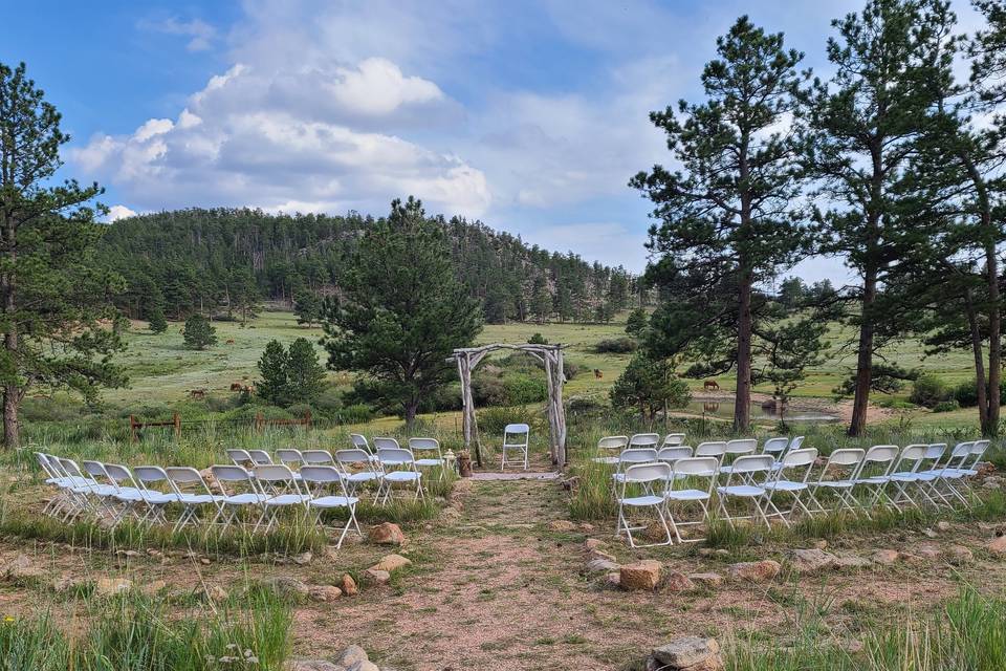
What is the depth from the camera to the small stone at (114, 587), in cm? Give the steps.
Edges: (96, 586), (131, 586)
Real size across the line of sight ≈ 25.0 cm
Apparent size = 131 − 96 = 35 px
Focal length ≈ 670 px
Distance = focal length × real size ÷ apparent size = 670 × 25.0 ÷ 35 = 478.6 cm
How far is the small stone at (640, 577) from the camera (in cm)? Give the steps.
Edges: (618, 575), (662, 575)
Real size across the line of sight ≈ 33.2 cm
Apparent size = 662 − 618 = 44 px
Distance = focal length × real size ÷ apparent size = 670 × 33.2 ÷ 44 = 505.5 cm
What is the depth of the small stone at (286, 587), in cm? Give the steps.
Edges: (264, 581), (308, 591)
Real size across the line of sight ≈ 35.0 cm
Apparent size = √((308 − 264)² + (591 − 581)²) = 45 px
Distance = focal length × real size ÷ apparent size = 670 × 35.0 ÷ 45 = 521.1 cm
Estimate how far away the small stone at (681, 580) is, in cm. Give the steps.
Edges: (663, 585), (694, 585)
Real size across the line of sight ≈ 24.0 cm
Apparent size = 694 − 663 = 31 px
Distance = focal length × real size ÷ apparent size = 670 × 24.0 ÷ 31 = 518.7 cm
